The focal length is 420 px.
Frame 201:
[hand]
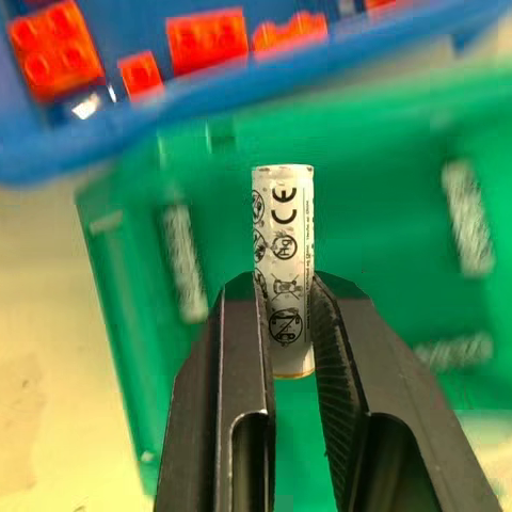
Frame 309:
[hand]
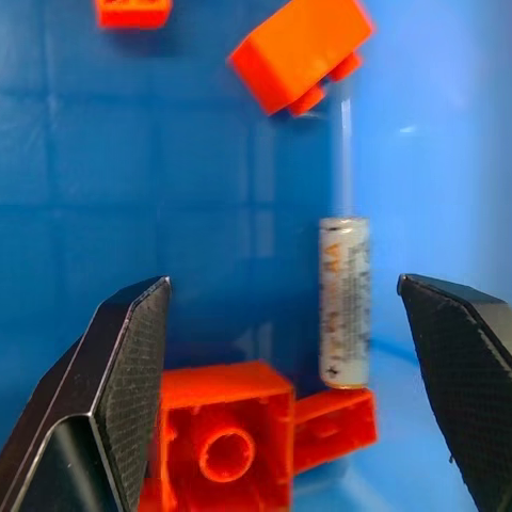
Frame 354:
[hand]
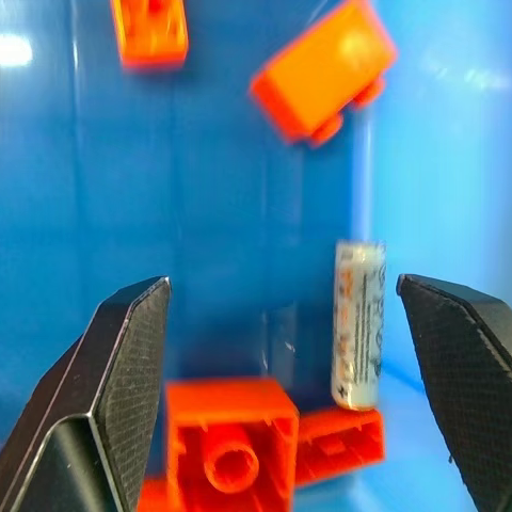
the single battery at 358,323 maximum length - 4.9 cm
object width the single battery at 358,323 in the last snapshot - 1.4 cm
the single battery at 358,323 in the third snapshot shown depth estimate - 12.1 cm
